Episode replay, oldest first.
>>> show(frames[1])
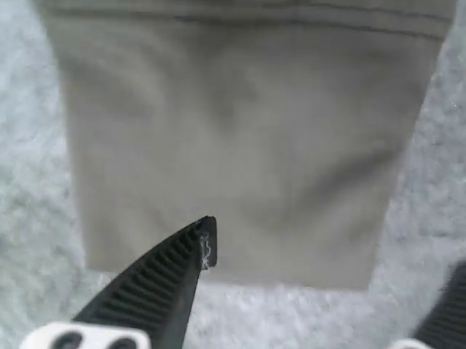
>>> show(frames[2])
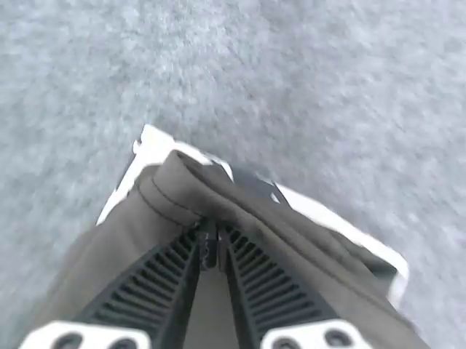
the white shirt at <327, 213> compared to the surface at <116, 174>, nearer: surface at <116, 174>
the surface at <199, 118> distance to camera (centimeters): 16.6
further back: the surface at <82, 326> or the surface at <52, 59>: surface at <52, 59>
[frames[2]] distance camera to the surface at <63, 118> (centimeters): 14.5
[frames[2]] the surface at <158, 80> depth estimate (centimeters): 16.0
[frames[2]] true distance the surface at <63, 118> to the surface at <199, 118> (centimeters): 6.1
